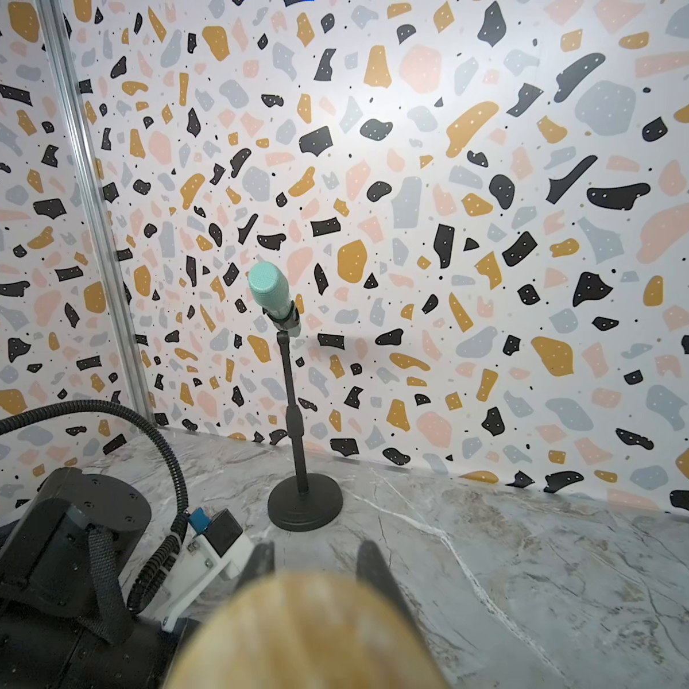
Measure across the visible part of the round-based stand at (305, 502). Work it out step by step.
Actual span ≈ 11.3 cm
Edge pixels: (267, 506), (342, 499)
Span in pixels = √((342 − 267)² + (506 − 499)²) = 75 px
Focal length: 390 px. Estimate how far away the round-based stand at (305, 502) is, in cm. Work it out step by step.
Distance from the camera = focal length × actual span / span in pixels = 390 × 11.3 / 75 = 58.8 cm
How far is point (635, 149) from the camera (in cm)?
45.0
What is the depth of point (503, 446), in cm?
60.4
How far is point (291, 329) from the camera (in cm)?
57.7
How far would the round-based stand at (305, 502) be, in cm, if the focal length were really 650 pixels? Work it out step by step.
Distance from the camera = focal length × actual span / span in pixels = 650 × 11.3 / 75 = 97.9 cm
